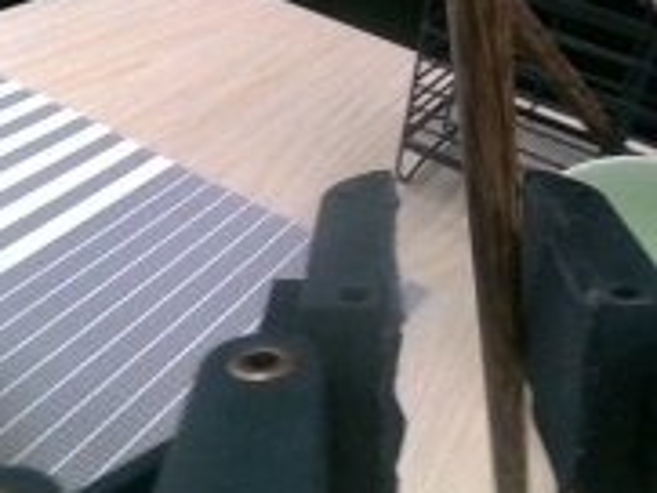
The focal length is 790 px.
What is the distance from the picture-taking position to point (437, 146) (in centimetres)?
43.8

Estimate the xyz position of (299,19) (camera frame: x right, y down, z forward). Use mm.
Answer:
(-21, -168, 574)

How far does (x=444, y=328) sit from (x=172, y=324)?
4.56 inches

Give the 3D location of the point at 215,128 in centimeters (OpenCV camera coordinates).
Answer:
(-6.3, -6.7, 44.6)

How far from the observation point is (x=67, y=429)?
288 millimetres

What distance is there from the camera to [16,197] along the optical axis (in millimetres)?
380

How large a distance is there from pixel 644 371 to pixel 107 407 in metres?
0.250

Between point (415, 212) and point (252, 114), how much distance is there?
0.120 metres

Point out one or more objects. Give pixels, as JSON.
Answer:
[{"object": "chopstick", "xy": [480, 81]}]

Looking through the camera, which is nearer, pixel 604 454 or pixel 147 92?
pixel 604 454

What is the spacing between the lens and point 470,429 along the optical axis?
30.7 cm

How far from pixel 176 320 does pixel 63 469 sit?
0.076m

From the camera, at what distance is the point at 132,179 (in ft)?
1.319

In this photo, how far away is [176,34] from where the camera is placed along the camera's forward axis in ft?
1.734

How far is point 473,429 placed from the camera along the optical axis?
30.7cm

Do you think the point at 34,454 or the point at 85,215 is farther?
the point at 85,215

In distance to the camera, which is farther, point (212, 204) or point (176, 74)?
point (176, 74)

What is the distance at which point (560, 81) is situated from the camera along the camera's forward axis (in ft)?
1.246
